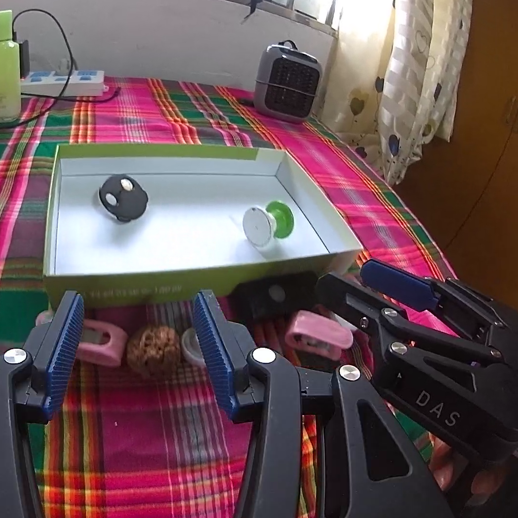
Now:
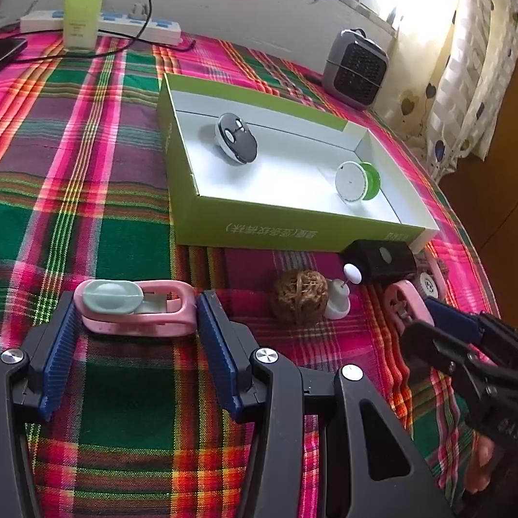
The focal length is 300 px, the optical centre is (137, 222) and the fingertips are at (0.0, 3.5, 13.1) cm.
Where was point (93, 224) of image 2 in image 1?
out of view
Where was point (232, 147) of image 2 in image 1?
[112, 210]
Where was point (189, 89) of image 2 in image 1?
[84, 154]
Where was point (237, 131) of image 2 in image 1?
[121, 192]
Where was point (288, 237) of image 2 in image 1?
[151, 294]
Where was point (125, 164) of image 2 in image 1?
[21, 239]
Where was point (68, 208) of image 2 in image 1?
out of view
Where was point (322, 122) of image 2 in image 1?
[232, 157]
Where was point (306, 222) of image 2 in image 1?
[169, 279]
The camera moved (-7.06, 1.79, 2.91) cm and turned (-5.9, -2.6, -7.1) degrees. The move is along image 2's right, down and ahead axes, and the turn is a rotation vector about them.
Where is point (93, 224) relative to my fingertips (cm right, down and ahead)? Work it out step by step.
Same point in image 1: out of view, so can't triangulate
Depth ≈ 15.7 cm
Right of the camera = (x - centre x) × depth / focal length = (93 - 137) × 15.7 / 300 = -2.3 cm
Down from the camera = (y - centre y) × depth / focal length = (224 - 222) × 15.7 / 300 = 0.1 cm
From the fingertips = (right, down, depth) - fingertips = (-2.3, 0.1, 15.7) - (0.0, 3.5, 13.1) = (-2.3, -3.4, 2.6) cm
Between the fingers? no
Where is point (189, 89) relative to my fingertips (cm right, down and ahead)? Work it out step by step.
Same point in image 1: (84, 154)
Lens distortion: too large to triangulate
Depth ≈ 22.9 cm
Right of the camera ≈ 4.3 cm
Down from the camera ≈ -11.0 cm
From the fingertips = (right, down, depth) - fingertips = (4.3, -11.0, 22.9) - (0.0, 3.5, 13.1) = (4.3, -14.5, 9.8) cm
Between the fingers? no
